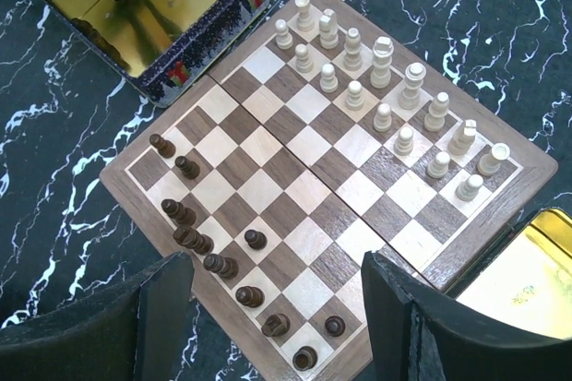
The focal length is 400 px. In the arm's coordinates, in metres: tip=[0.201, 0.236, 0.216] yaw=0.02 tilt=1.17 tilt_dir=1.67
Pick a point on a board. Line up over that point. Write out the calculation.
Board: pixel (290, 152)
Spot straight below the gripper: (323, 299)
Gap right in the image ≈ -0.026 m
Gap up in the image ≈ 0.127 m
Image right, in the arm's axes = (cos(yaw), sin(yaw)) = (cos(0.02), sin(0.02)) = (1.000, 0.020)
Image up, in the arm's axes = (-sin(yaw), cos(yaw)) = (-0.020, 1.000)
Move = gap right · image right + gap up · image up = -0.026 · (1.000, 0.020) + 0.127 · (-0.020, 1.000) = (-0.029, 0.126) m
Target = tip + move = (0.201, 0.236) + (-0.029, 0.126) = (0.172, 0.362) m
Length of the move = √((-0.029)² + 0.126²) = 0.129 m
Lined up before the move (within 0.02 m)? 0.129 ≥ 0.02, so no
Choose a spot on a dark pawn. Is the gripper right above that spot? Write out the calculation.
Dark pawn: pixel (178, 212)
Spot straight below the gripper: (323, 299)
Gap right in the image ≈ -0.113 m
Gap up in the image ≈ 0.069 m
Image right, in the arm's axes = (cos(yaw), sin(yaw)) = (cos(0.02), sin(0.02)) = (1.000, 0.020)
Image up, in the arm's axes = (-sin(yaw), cos(yaw)) = (-0.020, 1.000)
Move = gap right · image right + gap up · image up = -0.113 · (1.000, 0.020) + 0.069 · (-0.020, 1.000) = (-0.114, 0.067) m
Target = tip + move = (0.201, 0.236) + (-0.114, 0.067) = (0.087, 0.303) m
Length of the move = √((-0.114)² + 0.067²) = 0.132 m
Lined up (within 0.02 m)? 0.132 ≥ 0.02, so no
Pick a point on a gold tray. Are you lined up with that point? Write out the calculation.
Gold tray: pixel (559, 288)
Spot straight below the gripper: (323, 299)
Gap right in the image ≈ 0.183 m
Gap up in the image ≈ 0.006 m
Image right, in the arm's axes = (cos(yaw), sin(yaw)) = (cos(0.02), sin(0.02)) = (1.000, 0.020)
Image up, in the arm's axes = (-sin(yaw), cos(yaw)) = (-0.020, 1.000)
Move = gap right · image right + gap up · image up = 0.183 · (1.000, 0.020) + 0.006 · (-0.020, 1.000) = (0.183, 0.010) m
Target = tip + move = (0.201, 0.236) + (0.183, 0.010) = (0.384, 0.246) m
Length of the move = √(0.183² + 0.010²) = 0.183 m
Lined up (within 0.02 m)? 0.183 ≥ 0.02, so no
